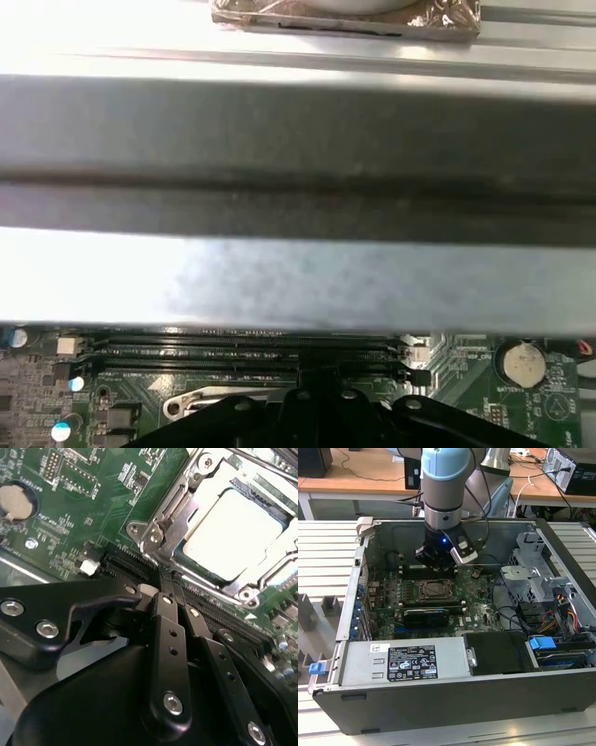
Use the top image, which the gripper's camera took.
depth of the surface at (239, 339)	16.3 cm.
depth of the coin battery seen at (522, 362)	17.0 cm.
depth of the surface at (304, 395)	11.0 cm.
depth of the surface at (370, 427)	8.9 cm.
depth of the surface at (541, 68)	22.3 cm.
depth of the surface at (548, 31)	22.8 cm.
